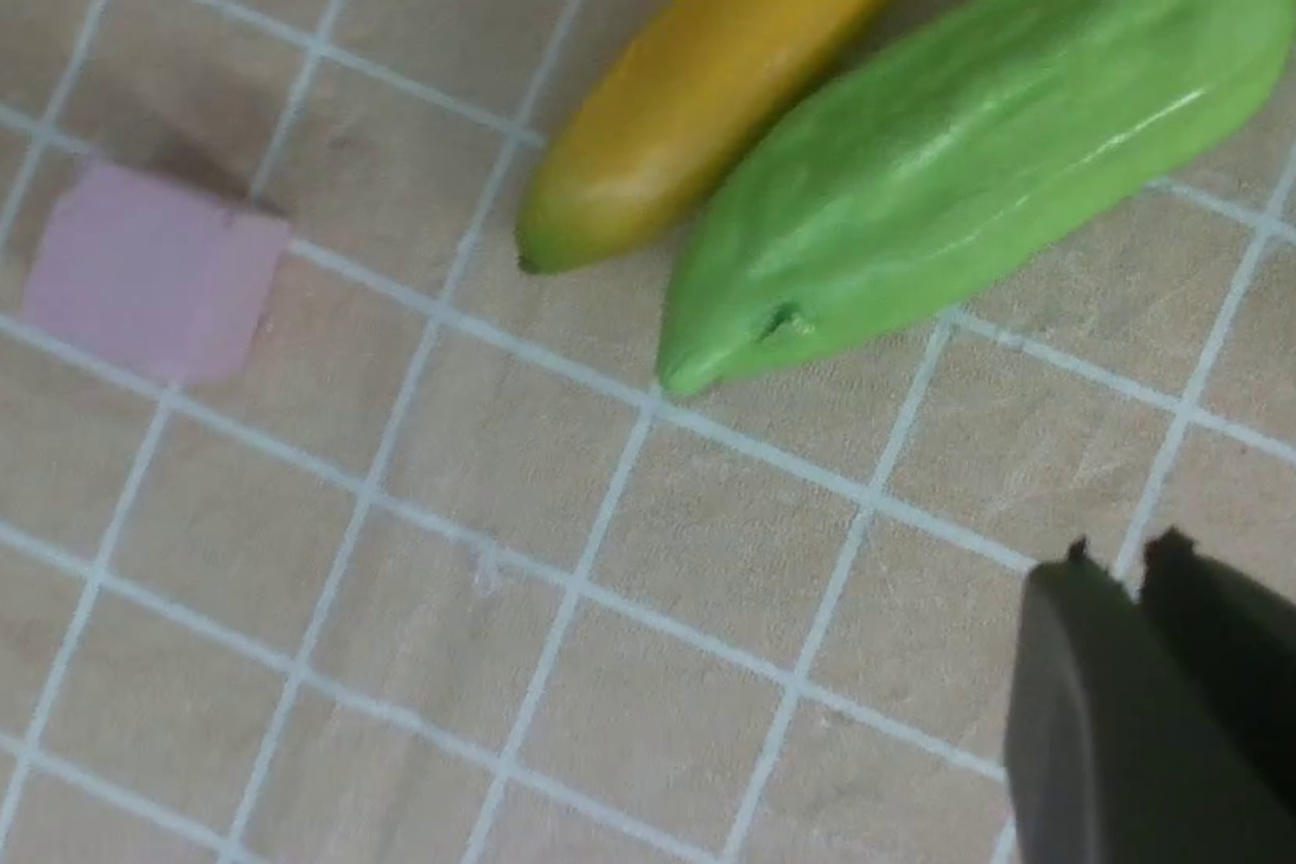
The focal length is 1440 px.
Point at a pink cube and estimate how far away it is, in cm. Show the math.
Location: (153, 269)
Edges: (43, 237), (259, 313)
Size in the image = sqrt((259 - 43)^2 + (313 - 237)^2) = 229 px
Actual size ≈ 4.5 cm
Depth = focal length * actual size / size in the image = 1440 * 4.5 / 229 = 28.3 cm
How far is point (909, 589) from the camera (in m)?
0.302
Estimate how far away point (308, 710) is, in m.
0.313
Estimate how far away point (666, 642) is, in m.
0.306
